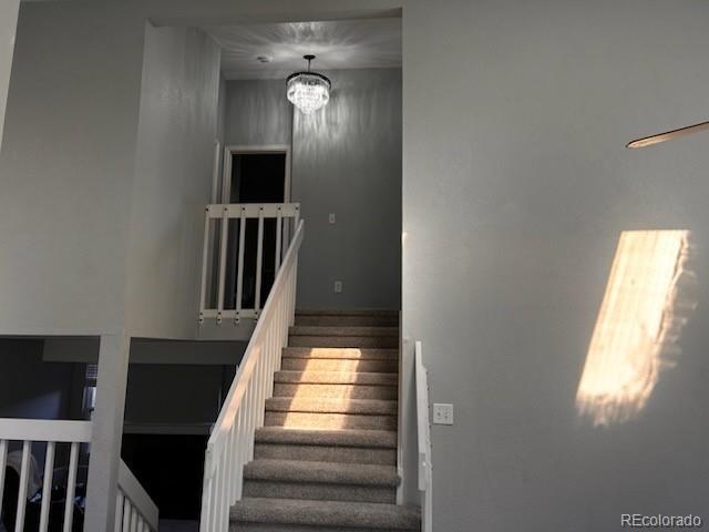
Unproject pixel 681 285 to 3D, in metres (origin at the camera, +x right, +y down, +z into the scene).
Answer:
(1.85, 0.11, 3.09)

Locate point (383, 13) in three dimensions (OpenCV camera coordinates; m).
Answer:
(0.19, -1.65, 3.59)

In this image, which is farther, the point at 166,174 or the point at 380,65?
the point at 380,65

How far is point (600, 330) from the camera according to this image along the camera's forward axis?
3.10 meters

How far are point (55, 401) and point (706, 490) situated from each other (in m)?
7.46

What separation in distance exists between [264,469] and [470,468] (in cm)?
123

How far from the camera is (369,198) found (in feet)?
21.6

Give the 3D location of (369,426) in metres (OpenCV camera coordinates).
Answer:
(0.10, 1.09, 3.75)

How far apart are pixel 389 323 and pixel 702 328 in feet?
8.42

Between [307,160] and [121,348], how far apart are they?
3892 mm

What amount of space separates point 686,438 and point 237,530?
8.22ft

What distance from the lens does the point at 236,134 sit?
22.5ft

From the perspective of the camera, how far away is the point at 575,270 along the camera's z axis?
3.17 metres

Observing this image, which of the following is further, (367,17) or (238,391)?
(367,17)

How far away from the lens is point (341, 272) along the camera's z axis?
6.49m

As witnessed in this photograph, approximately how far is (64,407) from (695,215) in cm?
785

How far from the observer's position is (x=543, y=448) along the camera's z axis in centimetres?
302

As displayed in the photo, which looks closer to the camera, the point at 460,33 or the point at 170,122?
the point at 460,33

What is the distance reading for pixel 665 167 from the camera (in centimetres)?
321

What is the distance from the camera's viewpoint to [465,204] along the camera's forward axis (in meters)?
3.28

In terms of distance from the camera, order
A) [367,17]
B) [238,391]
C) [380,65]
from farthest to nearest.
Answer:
[380,65]
[367,17]
[238,391]

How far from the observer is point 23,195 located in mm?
3525

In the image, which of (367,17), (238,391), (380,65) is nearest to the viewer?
(238,391)
